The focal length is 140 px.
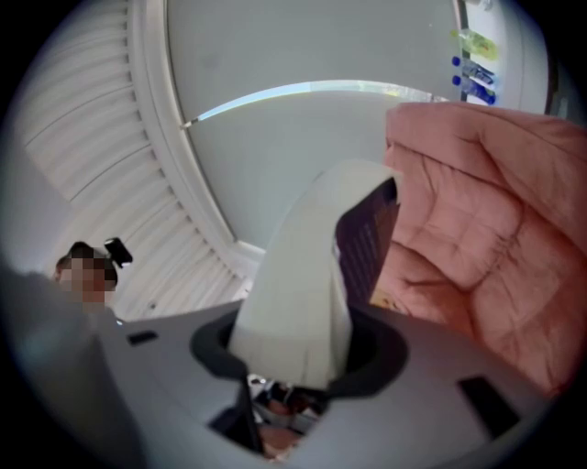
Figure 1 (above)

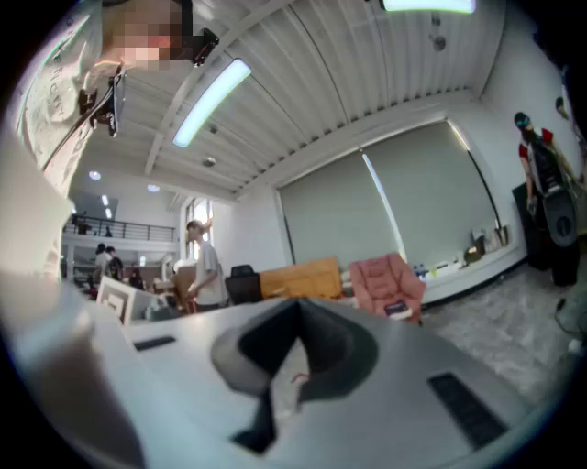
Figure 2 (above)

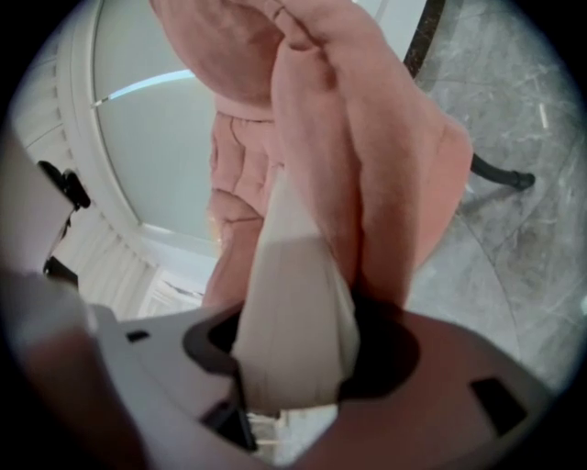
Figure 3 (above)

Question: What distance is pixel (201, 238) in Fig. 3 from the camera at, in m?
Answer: 1.61 meters.

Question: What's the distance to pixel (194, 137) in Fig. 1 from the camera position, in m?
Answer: 1.04 meters.

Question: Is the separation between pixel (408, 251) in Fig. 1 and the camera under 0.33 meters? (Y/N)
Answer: N.

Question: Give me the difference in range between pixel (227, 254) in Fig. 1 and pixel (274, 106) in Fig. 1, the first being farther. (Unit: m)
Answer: 1.54 meters.

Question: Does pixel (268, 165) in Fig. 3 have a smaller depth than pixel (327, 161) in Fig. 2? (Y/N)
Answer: Y.

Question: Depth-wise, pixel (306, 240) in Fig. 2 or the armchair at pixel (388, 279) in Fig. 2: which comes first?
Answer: The armchair at pixel (388, 279) in Fig. 2.

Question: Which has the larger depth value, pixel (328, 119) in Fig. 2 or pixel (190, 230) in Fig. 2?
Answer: Pixel (328, 119) in Fig. 2.

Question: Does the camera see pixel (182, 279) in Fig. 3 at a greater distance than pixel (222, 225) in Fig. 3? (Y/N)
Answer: Y.

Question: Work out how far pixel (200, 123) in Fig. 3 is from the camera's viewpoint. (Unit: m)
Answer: 0.66 meters.

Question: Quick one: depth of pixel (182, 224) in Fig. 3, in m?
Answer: 1.43 meters.

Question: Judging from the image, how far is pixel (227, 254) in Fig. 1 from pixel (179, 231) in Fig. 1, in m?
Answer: 0.86 meters.

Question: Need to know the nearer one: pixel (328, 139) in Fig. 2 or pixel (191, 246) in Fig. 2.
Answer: Pixel (328, 139) in Fig. 2.

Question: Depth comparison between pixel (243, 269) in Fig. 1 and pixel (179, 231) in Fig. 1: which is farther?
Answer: Pixel (243, 269) in Fig. 1.

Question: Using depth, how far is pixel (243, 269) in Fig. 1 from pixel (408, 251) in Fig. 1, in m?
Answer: 2.59 meters.

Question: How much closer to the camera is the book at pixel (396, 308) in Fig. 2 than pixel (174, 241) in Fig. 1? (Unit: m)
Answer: 0.64 meters.

